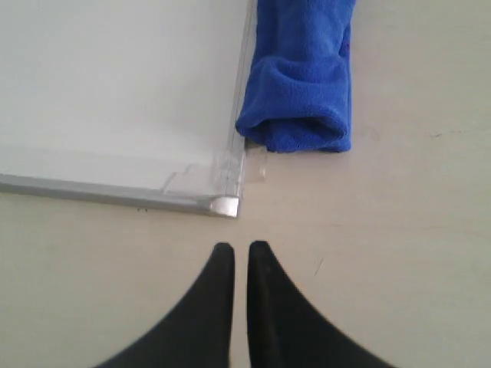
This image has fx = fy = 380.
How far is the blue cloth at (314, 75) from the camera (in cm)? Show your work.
True size ~ 7.5 cm
Opposite edges: (250, 74), (351, 77)
Size in pixels = sqrt((351 - 250)**2 + (77 - 74)**2) = 101 px
Distance from the camera = focal length * true size / size in pixels = 380 * 7.5 / 101 = 28.2 cm
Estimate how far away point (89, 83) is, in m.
0.34
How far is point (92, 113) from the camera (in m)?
0.33
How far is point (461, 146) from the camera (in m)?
0.27
